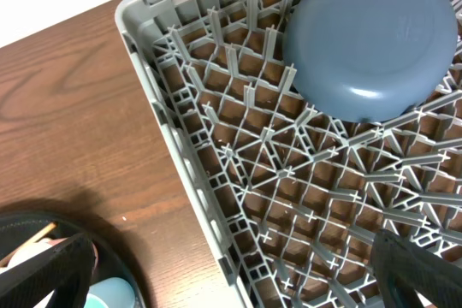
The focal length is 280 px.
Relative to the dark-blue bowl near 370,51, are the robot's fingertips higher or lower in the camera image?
In the camera image, the robot's fingertips appear lower than the dark-blue bowl near 370,51.
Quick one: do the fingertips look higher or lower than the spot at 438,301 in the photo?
In the photo, the fingertips appear higher than the spot at 438,301.
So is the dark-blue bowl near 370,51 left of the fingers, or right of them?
Pretty sure it's right.
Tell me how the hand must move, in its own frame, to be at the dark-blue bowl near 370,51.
Move 15.4 cm to the right, 4.6 cm up and 25.5 cm forward.
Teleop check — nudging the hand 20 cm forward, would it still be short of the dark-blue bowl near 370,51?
Yes.
